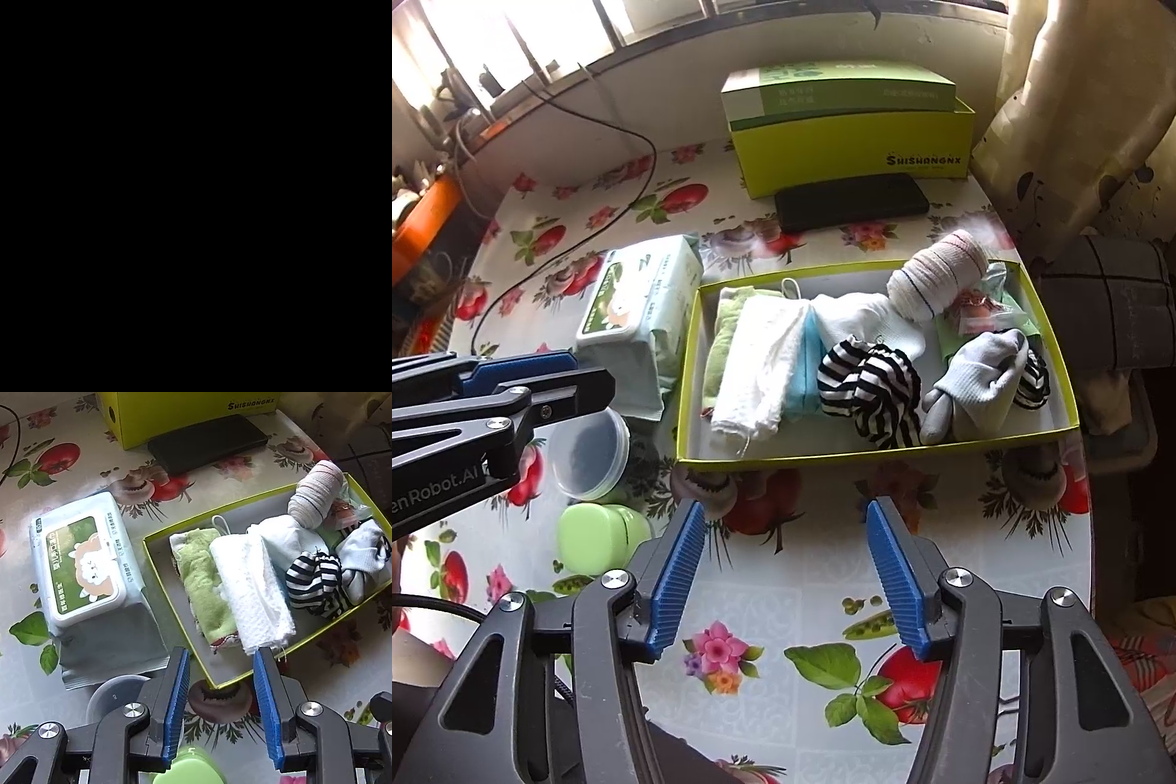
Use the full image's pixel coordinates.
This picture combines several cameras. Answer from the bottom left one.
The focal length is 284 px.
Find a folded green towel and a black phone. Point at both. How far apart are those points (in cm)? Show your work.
Folded green towel: at (207, 592), depth ≈ 23.4 cm
Black phone: at (207, 443), depth ≈ 35.3 cm
Gap in the image plane ≈ 20.0 cm
Depth gap = 35.3 - 23.4 = 11.9 cm
Distance = √(gap in the image plane² + depth gap²) = √(20.0² + 11.9²) = 23.3 cm
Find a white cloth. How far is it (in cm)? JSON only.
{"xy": [257, 597], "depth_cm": 21.6}
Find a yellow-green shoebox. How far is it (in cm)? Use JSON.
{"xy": [194, 400], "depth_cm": 32.5}
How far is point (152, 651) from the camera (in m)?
0.220
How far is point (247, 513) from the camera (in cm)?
29.9
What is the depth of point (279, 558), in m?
0.254
